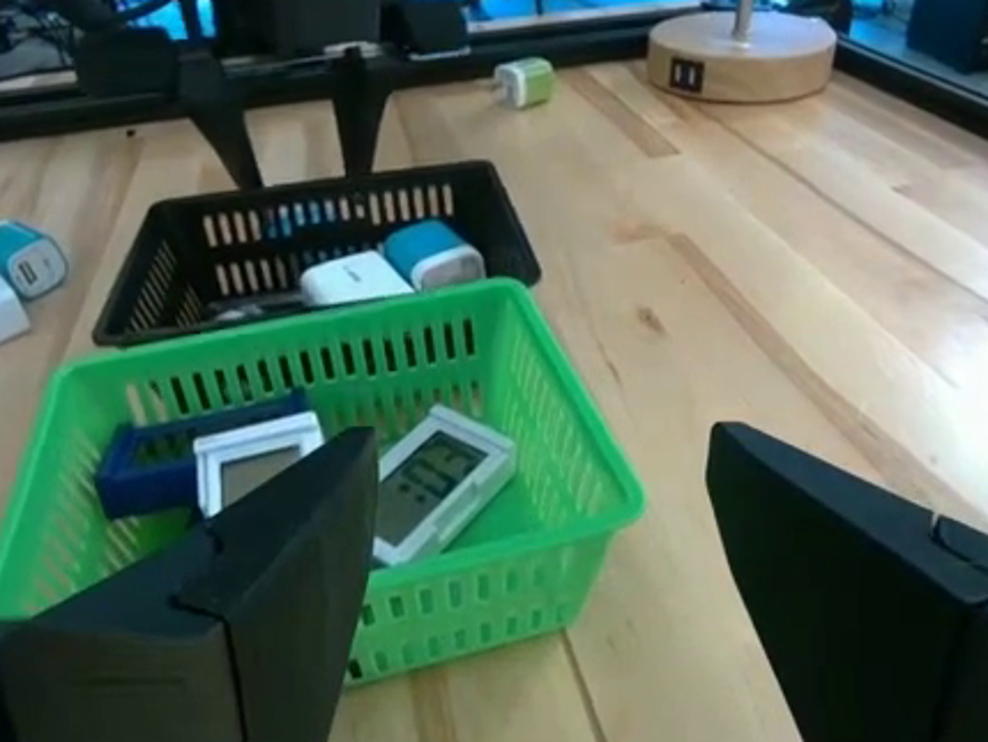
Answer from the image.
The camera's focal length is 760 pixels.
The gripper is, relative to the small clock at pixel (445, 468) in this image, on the right.
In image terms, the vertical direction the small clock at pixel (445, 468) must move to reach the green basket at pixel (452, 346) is up.
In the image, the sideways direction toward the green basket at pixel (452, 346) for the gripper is left.
